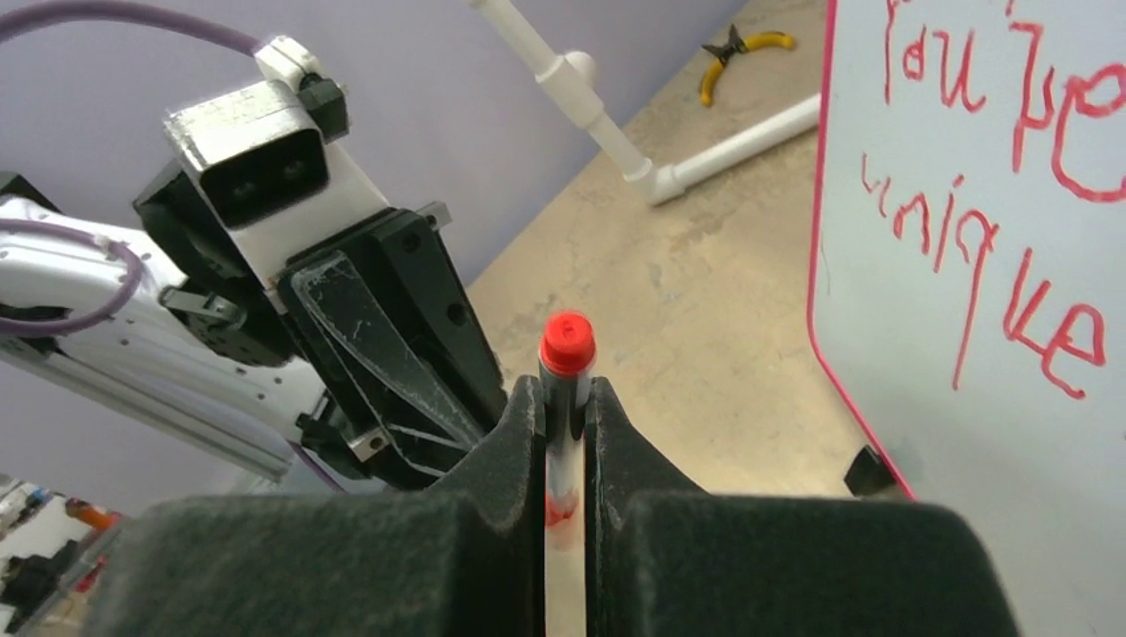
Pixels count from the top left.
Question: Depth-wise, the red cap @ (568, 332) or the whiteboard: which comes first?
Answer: the red cap

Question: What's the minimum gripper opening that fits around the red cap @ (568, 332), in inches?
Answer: around 0.4 inches

